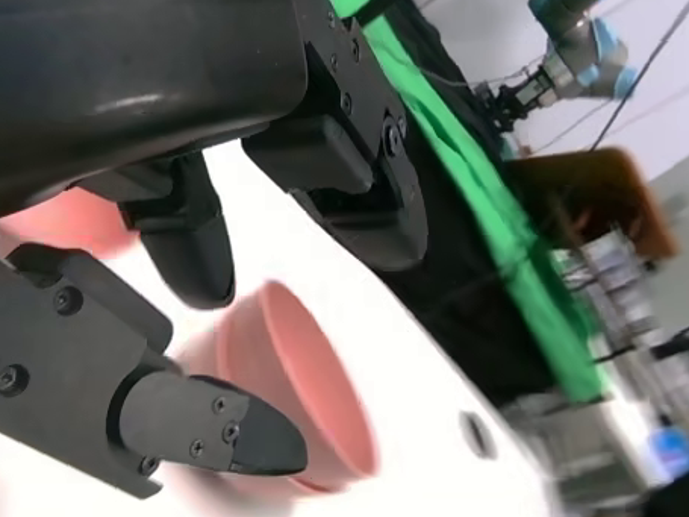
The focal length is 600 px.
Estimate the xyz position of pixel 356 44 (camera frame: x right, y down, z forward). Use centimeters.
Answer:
(0.2, -4.4, 12.4)

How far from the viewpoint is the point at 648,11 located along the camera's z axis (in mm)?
1915

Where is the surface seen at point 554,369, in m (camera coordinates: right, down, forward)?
(0.368, 0.194, 1.067)

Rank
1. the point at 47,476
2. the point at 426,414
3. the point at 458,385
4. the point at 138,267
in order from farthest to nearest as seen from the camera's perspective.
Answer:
the point at 458,385 > the point at 426,414 > the point at 138,267 > the point at 47,476

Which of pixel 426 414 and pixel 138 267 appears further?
pixel 426 414

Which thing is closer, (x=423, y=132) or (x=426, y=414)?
(x=426, y=414)

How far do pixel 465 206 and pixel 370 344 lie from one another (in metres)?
0.483

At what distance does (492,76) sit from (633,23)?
52.0 centimetres

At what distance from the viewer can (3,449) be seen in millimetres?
232

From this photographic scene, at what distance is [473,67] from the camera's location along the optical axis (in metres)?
1.827

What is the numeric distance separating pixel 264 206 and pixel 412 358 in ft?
0.796

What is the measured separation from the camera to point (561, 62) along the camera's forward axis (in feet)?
4.381

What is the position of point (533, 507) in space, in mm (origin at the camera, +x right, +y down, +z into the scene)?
(231, 304, 739)

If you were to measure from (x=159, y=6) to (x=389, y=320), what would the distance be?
23.70 inches

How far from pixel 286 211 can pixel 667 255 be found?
834mm

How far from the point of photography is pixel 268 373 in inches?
10.91

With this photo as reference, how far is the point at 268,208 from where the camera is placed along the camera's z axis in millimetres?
550

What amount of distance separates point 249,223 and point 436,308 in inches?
24.99

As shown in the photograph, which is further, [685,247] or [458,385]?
[685,247]

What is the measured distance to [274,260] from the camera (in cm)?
50.9

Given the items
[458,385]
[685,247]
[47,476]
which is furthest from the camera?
[685,247]

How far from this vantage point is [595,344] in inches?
46.66

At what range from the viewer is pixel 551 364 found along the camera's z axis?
3.492 feet
